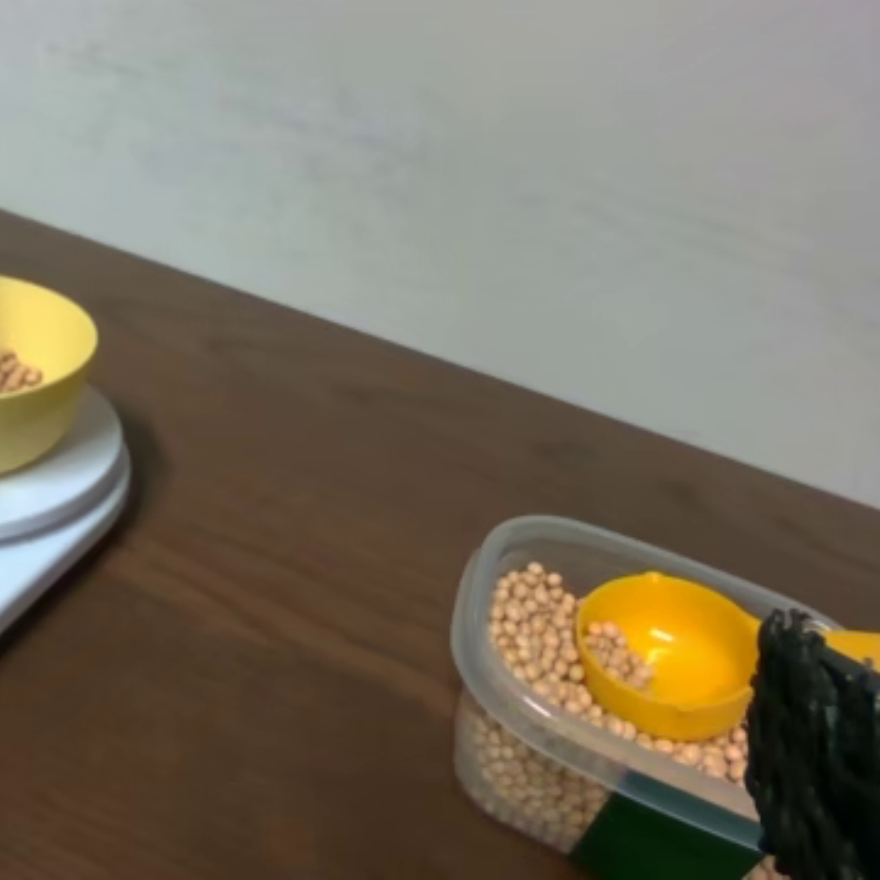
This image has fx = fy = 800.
(1) How far the fingers are from the yellow scoop?
Solution: 26.0 centimeters
